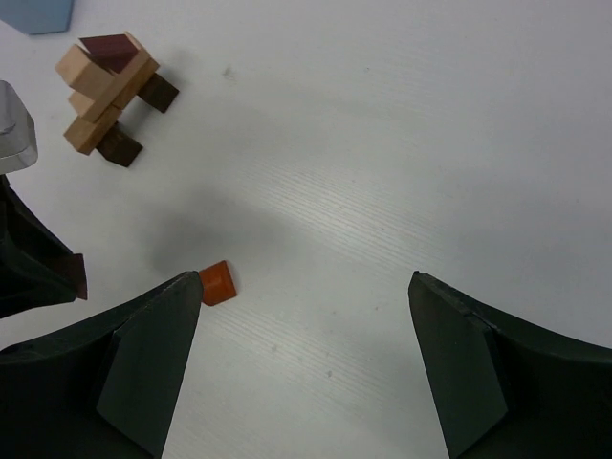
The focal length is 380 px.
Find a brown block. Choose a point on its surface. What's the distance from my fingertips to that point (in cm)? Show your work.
Where the fingertips would meet: pixel (302, 280), depth ≈ 14.9 cm
Brown block: pixel (86, 76), depth ≈ 32.9 cm
Forward = object depth - fingertip depth = 32.9 - 14.9 = 18.0 cm
Right of the fingertips ≈ -19.1 cm
Down from the fingertips ≈ -15.4 cm
Distance = sqrt(forward^2 + right^2 + down^2) = sqrt(18.0^2 + (-19.1)^2 + (-15.4)^2) = 30.4 cm
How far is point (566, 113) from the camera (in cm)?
28.8
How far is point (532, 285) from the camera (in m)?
0.279
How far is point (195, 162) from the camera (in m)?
0.382
